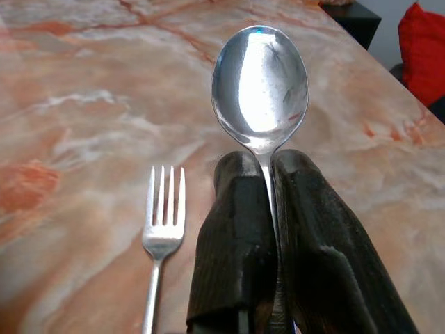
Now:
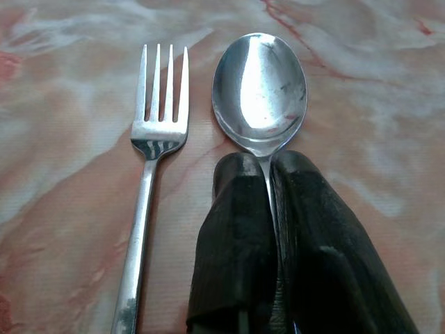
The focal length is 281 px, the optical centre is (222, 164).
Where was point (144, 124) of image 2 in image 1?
[152, 228]
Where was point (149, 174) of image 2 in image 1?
[156, 271]
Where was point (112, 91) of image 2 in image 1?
[127, 199]
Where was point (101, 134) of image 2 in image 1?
[119, 237]
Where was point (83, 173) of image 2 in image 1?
[107, 271]
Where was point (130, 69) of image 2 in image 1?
[141, 179]
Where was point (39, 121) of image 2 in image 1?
[74, 227]
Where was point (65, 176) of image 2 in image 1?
[94, 273]
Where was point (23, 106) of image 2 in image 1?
[62, 215]
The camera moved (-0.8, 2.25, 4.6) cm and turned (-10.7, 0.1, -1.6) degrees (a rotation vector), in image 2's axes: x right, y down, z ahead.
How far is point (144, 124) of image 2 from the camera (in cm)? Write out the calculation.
Same point in image 1: (152, 228)
Lens distortion: small
Without the rotation = (152, 228) rotated by (10.7, -0.1, 1.6) degrees = (152, 173)
Disparity in y = 173 − 124 = 49 px
Pixels from centre = 173 − 164 = 9 px
Depth = (focal length × move down − pixels from centre × move ahead) ÷ disparity = (281 × 2.25 − 9 × 4.6) ÷ 49 = (632.25 − 41.4) ÷ 49 = 590.85 ÷ 49 = 12.1 cm
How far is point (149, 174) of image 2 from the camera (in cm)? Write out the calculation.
Same point in image 1: (156, 271)
Lens distortion: small
Without the rotation = (156, 271) rotated by (10.7, -0.1, 1.6) degrees = (157, 213)
Disparity in y = 213 − 174 = 39 px
Pixels from centre = 213 − 164 = 49 px
Depth = (focal length × move down − pixels from centre × move ahead) ÷ disparity = (281 × 2.25 − 49 × 4.6) ÷ 39 = (632.25 − 225.4) ÷ 39 = 406.85 ÷ 39 = 10.4 cm
